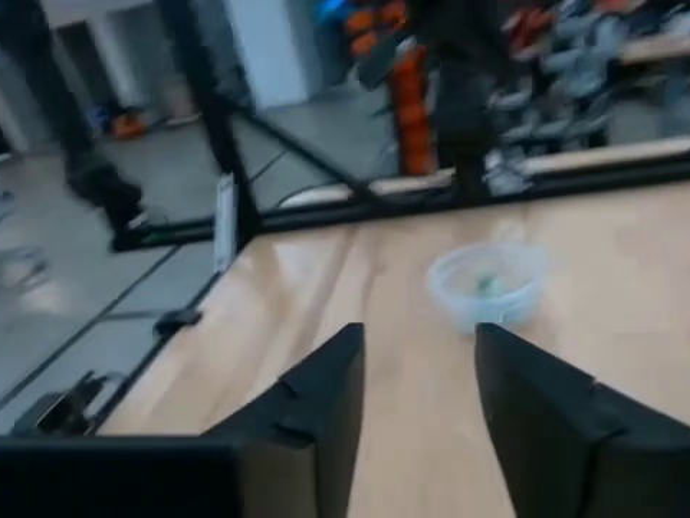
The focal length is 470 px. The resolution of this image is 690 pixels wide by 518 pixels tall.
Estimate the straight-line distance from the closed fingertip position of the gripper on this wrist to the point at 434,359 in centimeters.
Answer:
32.6

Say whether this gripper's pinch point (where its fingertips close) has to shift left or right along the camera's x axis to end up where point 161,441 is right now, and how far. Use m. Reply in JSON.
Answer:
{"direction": "left", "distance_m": 0.031}

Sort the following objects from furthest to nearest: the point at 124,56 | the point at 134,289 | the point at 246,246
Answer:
1. the point at 124,56
2. the point at 134,289
3. the point at 246,246

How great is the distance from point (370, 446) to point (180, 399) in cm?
20.3

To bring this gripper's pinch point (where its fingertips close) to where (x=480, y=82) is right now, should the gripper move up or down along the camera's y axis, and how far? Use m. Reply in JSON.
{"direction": "up", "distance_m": 0.246}

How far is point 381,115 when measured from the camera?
8.855ft

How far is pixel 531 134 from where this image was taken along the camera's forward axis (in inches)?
87.35

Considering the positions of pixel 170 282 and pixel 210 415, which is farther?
pixel 170 282

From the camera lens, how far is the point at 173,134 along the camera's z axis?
539.6 cm

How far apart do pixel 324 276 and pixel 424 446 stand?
29.9 centimetres

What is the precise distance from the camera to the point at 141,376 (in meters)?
0.502

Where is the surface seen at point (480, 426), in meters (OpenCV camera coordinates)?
(0.101, 0.125, 0.343)

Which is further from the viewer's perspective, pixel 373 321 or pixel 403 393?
pixel 373 321

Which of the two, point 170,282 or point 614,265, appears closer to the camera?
point 614,265

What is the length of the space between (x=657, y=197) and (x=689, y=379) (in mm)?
338

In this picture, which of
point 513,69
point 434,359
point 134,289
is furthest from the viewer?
point 134,289

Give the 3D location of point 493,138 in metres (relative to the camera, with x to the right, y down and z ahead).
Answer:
(0.206, -0.166, 0.637)

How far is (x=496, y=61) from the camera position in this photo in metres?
0.367

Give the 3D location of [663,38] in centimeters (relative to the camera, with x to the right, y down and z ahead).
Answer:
(139.1, -96.5, 196.2)

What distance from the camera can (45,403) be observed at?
406 mm

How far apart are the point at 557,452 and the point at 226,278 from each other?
2.060 ft

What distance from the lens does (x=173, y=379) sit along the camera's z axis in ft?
1.597

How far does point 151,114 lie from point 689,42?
16.699 ft

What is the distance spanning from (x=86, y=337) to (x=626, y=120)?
3.177m

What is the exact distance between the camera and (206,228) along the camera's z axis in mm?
797

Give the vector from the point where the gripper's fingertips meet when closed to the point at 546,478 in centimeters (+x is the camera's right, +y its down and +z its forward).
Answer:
(1.4, 1.5, -3.8)

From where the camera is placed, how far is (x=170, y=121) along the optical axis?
539.6 centimetres
